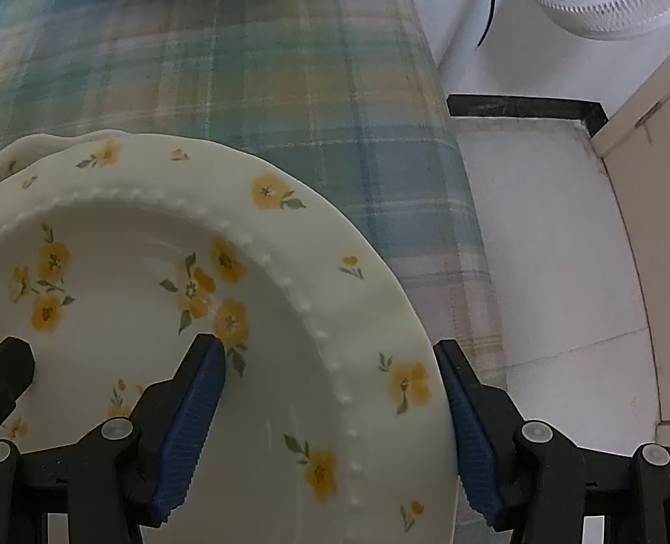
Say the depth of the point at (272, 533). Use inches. Looks like 4.1 inches.
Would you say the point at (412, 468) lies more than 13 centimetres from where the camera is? no
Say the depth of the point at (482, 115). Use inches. It's 40.9 inches away.
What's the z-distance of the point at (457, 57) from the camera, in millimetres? Approximately 574 millimetres.
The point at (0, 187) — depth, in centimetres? Close to 12.0 centimetres.
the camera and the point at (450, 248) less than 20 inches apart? yes
